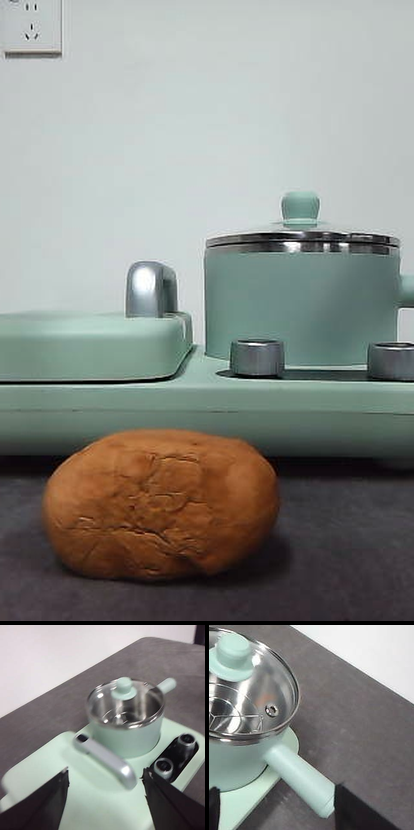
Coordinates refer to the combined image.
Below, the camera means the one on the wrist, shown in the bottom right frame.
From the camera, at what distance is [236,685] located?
14.45 inches

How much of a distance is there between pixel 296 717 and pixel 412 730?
0.23 meters

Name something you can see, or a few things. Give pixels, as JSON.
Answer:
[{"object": "lid", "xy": [220, 682]}]

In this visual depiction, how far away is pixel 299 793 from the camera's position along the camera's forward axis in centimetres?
33.0

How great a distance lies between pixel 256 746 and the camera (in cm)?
31.1

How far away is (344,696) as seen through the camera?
0.65m

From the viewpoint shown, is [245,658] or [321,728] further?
[321,728]

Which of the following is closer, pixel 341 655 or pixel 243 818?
pixel 243 818

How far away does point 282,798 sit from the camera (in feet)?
1.46

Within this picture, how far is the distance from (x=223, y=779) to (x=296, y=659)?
0.39 metres

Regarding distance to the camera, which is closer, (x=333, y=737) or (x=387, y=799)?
(x=387, y=799)

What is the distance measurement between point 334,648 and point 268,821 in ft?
1.47

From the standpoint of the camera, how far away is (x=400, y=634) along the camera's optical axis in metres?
0.67

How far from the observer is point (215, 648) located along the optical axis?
0.32 meters

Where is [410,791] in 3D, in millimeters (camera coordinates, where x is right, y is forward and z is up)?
(149, 547, -96)

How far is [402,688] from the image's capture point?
0.72 meters

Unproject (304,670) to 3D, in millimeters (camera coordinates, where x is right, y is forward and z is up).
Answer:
(-12, 659, 109)

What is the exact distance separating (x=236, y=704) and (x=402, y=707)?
0.42 metres
